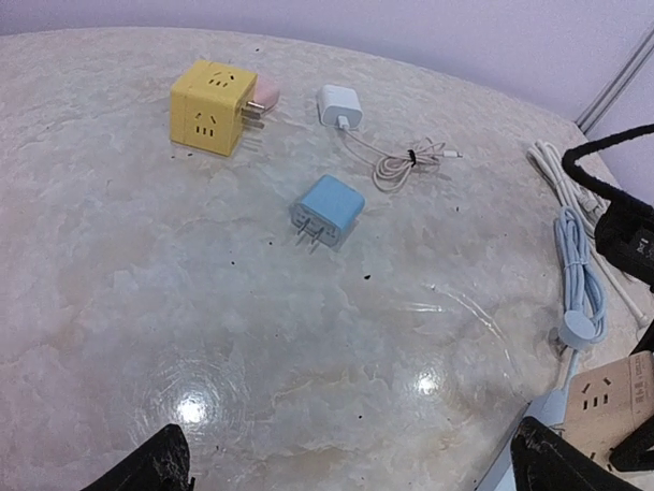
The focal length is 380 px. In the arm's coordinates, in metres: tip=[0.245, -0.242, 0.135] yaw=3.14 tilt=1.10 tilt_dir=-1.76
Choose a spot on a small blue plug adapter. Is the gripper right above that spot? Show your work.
Small blue plug adapter: at (325, 212)
Going straight down, the gripper lands at: (275, 469)
Error right in the picture ≈ 0.022 m
Error up in the picture ≈ 0.176 m
Picture right, in the arm's axes = (cos(yaw), sin(yaw)) = (cos(3.14), sin(3.14)) = (-1.000, 0.002)
Picture up, in the arm's axes = (-sin(yaw), cos(yaw)) = (-0.002, -1.000)
Move = error right * picture right + error up * picture up = 0.022 * (-1.000, 0.002) + 0.176 * (-0.002, -1.000) = (-0.022, -0.176) m
Target = tip + move = (0.245, -0.242) + (-0.022, -0.176) = (0.223, -0.418) m
Distance to move = sqrt((-0.022)^2 + (-0.176)^2) = 0.177 m
Lined up (within 0.02 m)? 0.177 >= 0.02, so no
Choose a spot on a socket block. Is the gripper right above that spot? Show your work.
Socket block: at (208, 97)
Going straight down, the gripper lands at: (275, 469)
Error right in the picture ≈ -0.084 m
Error up in the picture ≈ 0.246 m
Picture right, in the arm's axes = (cos(yaw), sin(yaw)) = (cos(3.14), sin(3.14)) = (-1.000, 0.002)
Picture up, in the arm's axes = (-sin(yaw), cos(yaw)) = (-0.002, -1.000)
Move = error right * picture right + error up * picture up = -0.084 * (-1.000, 0.002) + 0.246 * (-0.002, -1.000) = (0.084, -0.246) m
Target = tip + move = (0.245, -0.242) + (0.084, -0.246) = (0.329, -0.488) m
Distance to move = sqrt(0.084^2 + (-0.246)^2) = 0.260 m
Lined up (within 0.02 m)? 0.260 >= 0.02, so no
